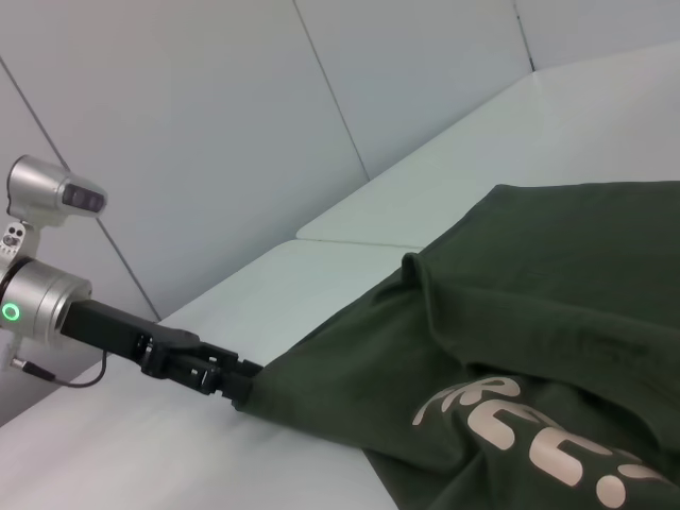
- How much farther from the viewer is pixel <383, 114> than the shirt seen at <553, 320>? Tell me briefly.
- 60.0cm farther.
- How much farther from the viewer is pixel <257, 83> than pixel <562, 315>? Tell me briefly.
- 47.7cm farther.
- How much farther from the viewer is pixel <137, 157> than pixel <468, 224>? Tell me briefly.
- 16.0cm farther.
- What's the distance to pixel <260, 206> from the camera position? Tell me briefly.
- Roughly 97.1cm.
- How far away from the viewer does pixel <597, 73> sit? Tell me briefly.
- The depth is 103.7cm.
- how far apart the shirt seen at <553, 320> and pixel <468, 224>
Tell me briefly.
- That's roughly 25.5cm.
